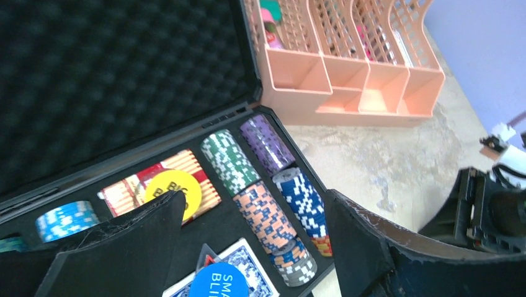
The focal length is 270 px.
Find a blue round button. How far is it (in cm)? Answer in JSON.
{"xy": [219, 281], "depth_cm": 22.7}
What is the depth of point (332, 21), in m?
0.497
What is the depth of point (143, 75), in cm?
27.3
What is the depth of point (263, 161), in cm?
30.8
